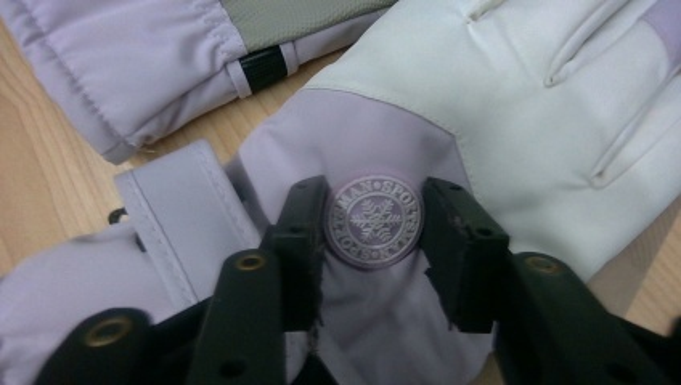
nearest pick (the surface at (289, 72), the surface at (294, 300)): surface at (294, 300)
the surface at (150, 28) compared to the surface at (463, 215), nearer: surface at (463, 215)
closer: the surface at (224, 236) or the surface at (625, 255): surface at (224, 236)
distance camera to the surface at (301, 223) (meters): 0.078
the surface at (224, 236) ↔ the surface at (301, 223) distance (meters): 0.027
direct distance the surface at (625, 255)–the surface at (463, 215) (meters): 0.090
